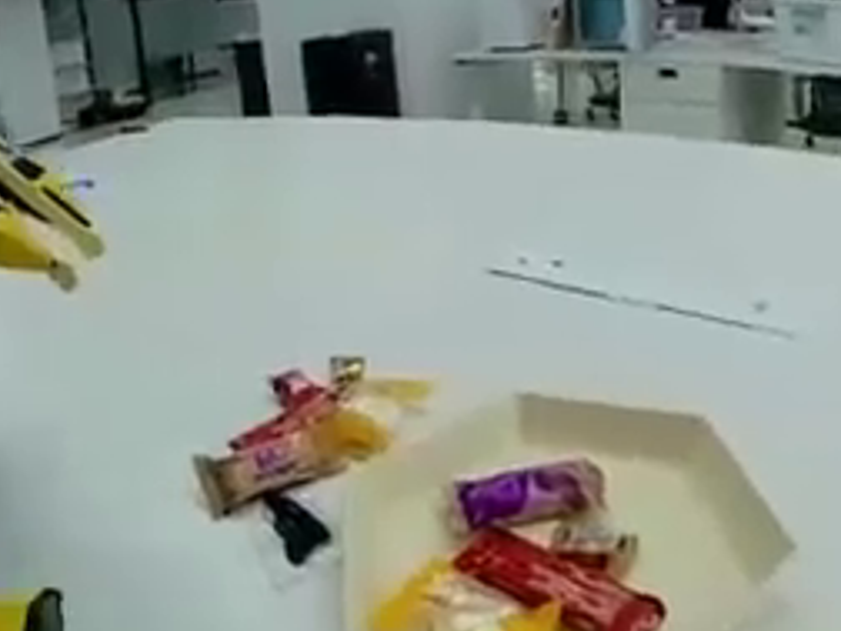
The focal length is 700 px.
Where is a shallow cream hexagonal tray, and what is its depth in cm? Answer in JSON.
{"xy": [682, 495], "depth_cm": 35.3}
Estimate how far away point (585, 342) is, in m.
0.529
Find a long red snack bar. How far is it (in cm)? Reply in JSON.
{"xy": [609, 615], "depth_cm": 27.0}
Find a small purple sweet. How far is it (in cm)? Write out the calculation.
Position in the image: (558, 489)
Edges: (452, 510), (602, 480)
Size in pixels = sqrt((602 - 452)**2 + (510 - 480)**2) = 153 px
True size ~ 7.8 cm
Distance from the camera = focal length * true size / size in pixels = 700 * 7.8 / 153 = 35.7 cm
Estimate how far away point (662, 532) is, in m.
0.331
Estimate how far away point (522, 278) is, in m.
0.649
